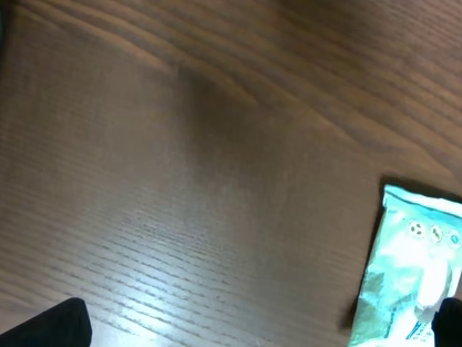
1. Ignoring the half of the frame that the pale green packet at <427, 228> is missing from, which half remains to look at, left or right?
right
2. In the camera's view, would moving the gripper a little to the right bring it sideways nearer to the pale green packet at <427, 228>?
yes
